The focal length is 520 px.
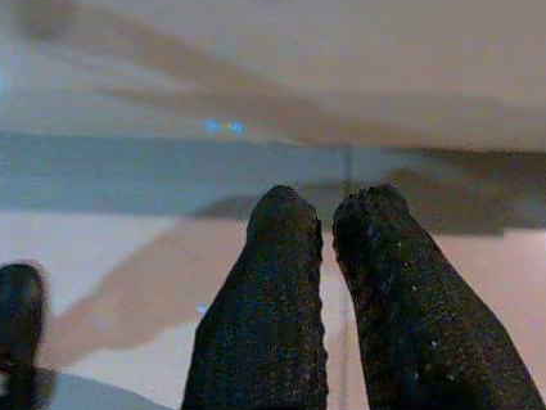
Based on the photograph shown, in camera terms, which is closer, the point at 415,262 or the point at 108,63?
the point at 415,262

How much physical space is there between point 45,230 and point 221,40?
46.4cm

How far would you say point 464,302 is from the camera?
0.222 ft

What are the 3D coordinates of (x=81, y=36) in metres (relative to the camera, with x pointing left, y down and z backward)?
(0.118, -0.104, -0.314)

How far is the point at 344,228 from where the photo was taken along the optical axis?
0.304 ft

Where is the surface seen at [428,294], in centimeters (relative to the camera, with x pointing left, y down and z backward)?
(-2.1, 1.2, -6.8)

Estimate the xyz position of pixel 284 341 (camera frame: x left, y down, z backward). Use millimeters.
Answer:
(-1, 16, -63)

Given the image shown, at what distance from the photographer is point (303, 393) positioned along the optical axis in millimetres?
59

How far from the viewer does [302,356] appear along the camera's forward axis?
0.062 meters

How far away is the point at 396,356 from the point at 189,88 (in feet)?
1.210

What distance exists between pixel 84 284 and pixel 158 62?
402mm

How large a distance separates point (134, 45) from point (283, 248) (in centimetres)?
28.4

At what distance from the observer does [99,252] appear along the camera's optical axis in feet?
2.186

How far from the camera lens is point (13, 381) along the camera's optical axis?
0.604 meters

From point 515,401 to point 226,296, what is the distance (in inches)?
1.50

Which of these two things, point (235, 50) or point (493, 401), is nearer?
point (493, 401)

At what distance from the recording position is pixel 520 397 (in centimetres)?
6.0

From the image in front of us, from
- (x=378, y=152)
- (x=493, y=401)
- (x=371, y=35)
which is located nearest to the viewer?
(x=493, y=401)

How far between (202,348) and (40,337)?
2.181 feet

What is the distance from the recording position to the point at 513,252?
2.116 feet

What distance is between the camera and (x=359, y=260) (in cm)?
8.3

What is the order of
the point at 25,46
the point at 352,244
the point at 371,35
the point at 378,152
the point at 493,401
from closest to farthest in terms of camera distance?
the point at 493,401
the point at 352,244
the point at 371,35
the point at 25,46
the point at 378,152
